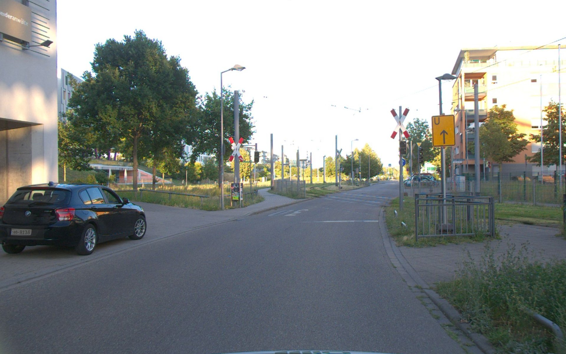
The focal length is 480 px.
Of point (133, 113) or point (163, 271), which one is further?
point (133, 113)

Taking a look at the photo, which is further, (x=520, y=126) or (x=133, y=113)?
(x=520, y=126)

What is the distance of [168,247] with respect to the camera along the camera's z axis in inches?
460

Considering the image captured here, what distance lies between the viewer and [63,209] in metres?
9.31

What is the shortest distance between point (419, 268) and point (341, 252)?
2.26 metres

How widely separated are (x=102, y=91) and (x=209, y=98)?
53.2 feet

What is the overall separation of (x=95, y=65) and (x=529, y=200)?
2867cm

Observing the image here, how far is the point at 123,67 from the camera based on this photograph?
1246 inches

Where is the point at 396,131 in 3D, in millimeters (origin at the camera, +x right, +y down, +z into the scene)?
(4653, -1761, 20403)

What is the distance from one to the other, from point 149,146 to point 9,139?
1826 centimetres

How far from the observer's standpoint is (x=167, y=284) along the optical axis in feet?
24.2

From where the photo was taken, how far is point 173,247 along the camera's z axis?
11.7 meters

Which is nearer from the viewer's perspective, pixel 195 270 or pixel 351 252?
pixel 195 270

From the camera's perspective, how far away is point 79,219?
939 centimetres

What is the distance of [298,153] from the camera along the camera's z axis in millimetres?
39972

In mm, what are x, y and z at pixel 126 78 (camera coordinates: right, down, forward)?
(-10592, -6005, 31249)

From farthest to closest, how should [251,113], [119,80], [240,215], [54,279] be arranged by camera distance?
[251,113] > [119,80] > [240,215] > [54,279]

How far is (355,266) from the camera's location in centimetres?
885

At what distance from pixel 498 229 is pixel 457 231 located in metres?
2.32

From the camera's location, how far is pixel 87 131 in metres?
31.2

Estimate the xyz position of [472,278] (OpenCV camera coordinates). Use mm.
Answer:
(2292, 1227, 5883)

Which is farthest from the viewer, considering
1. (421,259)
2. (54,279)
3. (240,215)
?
(240,215)

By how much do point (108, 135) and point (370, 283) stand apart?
28.3 m
